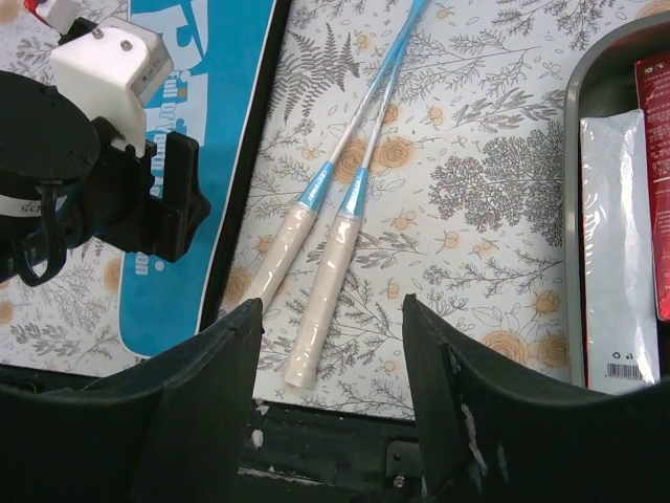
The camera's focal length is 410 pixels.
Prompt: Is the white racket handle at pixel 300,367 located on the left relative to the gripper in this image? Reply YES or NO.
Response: YES

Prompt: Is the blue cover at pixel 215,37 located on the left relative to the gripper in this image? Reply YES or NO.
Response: YES

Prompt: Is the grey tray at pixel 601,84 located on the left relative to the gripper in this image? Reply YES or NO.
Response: NO

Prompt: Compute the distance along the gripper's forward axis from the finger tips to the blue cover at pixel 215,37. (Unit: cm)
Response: 37.5 cm

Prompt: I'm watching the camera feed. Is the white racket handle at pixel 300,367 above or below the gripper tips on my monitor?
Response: below

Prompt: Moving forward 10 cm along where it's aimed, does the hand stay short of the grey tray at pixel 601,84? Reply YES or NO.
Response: YES

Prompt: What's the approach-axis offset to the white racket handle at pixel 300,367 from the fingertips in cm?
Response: 7.7 cm

